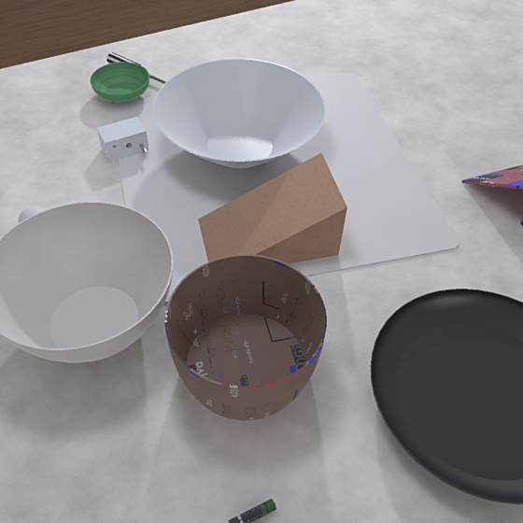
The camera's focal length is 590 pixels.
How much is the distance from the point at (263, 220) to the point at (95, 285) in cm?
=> 21.4
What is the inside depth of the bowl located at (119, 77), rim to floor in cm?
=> 2.6
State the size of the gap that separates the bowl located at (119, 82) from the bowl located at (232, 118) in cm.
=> 8.0
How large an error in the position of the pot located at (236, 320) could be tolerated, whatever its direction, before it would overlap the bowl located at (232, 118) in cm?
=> 16.6
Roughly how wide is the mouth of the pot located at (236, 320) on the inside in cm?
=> 15.2
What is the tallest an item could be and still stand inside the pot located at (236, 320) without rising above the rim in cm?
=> 8.9
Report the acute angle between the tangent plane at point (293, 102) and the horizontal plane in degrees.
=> 46
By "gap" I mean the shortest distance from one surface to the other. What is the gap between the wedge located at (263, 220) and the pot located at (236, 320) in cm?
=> 5.5
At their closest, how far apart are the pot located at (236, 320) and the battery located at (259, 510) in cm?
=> 7.7
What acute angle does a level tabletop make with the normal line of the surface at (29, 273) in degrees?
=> 28
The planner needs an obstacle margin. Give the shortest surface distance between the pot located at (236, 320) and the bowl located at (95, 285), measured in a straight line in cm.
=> 0.5
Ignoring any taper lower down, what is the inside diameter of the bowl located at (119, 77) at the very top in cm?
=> 8.7
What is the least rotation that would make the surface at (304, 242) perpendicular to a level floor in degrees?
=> 0
